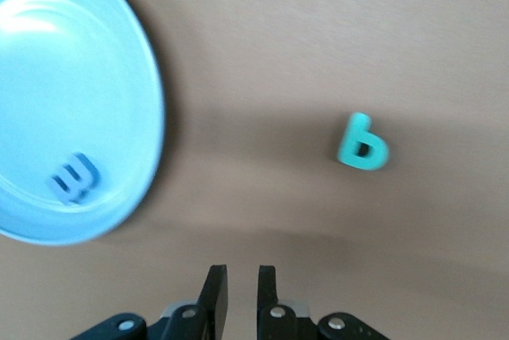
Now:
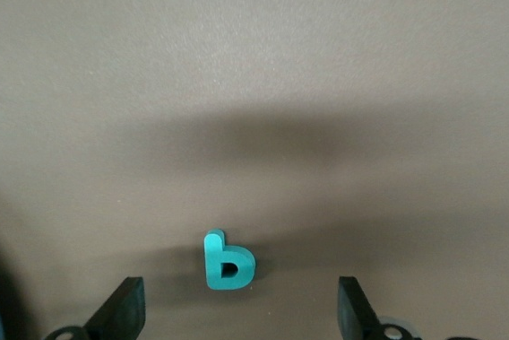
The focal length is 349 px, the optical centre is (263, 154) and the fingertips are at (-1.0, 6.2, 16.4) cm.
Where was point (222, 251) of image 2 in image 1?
[365, 132]
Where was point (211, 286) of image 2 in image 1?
[341, 159]
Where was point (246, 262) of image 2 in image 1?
[382, 149]
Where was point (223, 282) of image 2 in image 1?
[354, 159]
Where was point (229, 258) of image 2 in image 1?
[369, 141]
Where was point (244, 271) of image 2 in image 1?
[377, 156]
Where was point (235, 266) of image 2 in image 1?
[371, 149]
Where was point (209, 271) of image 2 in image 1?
[344, 145]
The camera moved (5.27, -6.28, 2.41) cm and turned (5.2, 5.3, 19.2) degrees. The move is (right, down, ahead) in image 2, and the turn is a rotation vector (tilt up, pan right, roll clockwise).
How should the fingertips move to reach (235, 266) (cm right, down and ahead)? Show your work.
Match in image 1: (371, 149)
Lens distortion: small
With the camera's turn undone = (371, 149) rotated by (-5.2, -5.3, -19.2) degrees = (335, 151)
Parallax in y = 151 − 266 = -115 px
Pixels from centre = 151 − 154 = -3 px
Depth = (focal length × move down − pixels from centre × move ahead) / parallax = (349 × (-6.28) − (-3) × 2.41) / (-115) = (-2191.72 − (-7.23)) / (-115) = -2184.49 / (-115) = 19.0 cm
Right of the camera = (x − centre x) × depth / focal length = (235 − 263) × 19.0 / 349 = -1.5 cm
Down from the camera = (y − centre y) × depth / focal length = (266 − 154) × 19.0 / 349 = 6.1 cm
Offset = (right, down, depth) − fingertips = (-1.5, 6.1, 19.0) − (-1.0, 6.2, 16.4) = (-0.5, -0.1, 2.6) cm
Would the fingertips close on that exact spot? no
